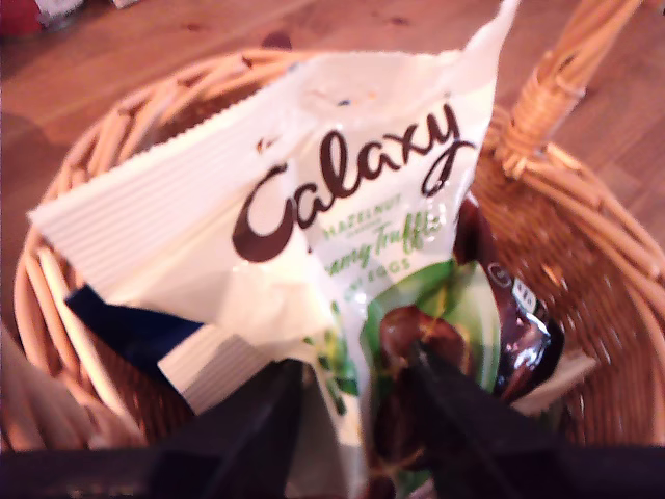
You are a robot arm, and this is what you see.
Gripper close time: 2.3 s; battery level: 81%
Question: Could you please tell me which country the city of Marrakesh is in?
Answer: Marrakesh is in Morocco.

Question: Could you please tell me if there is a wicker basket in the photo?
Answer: Yes, there is a wicker basket in the photo.

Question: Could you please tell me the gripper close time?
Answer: 2.3 s

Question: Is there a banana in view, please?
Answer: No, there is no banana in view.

Question: What's the camera's distance to the spot at [472, 68]?
Answer: 11.9 centimeters.

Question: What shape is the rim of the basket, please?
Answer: The rim of the basket is rounded.

Question: Using depth, how far is the spot at [258, 429] from the spot at [17, 104]?
Answer: 34.7 centimeters.

Question: Find the distance between the spot at [435, 475] and the Galaxy bag at [343, 208].
Answer: 6.5 centimeters.

